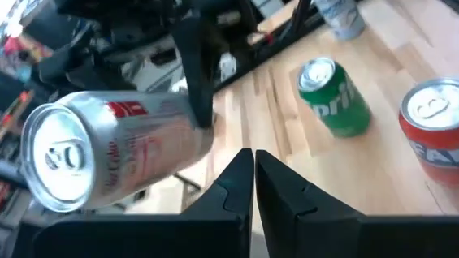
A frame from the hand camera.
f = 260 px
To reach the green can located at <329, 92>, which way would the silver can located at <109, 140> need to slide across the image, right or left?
right
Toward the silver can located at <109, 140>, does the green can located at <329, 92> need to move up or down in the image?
down
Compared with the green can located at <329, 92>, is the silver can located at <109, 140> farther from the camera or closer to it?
closer
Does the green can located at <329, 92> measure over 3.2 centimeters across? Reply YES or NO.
YES
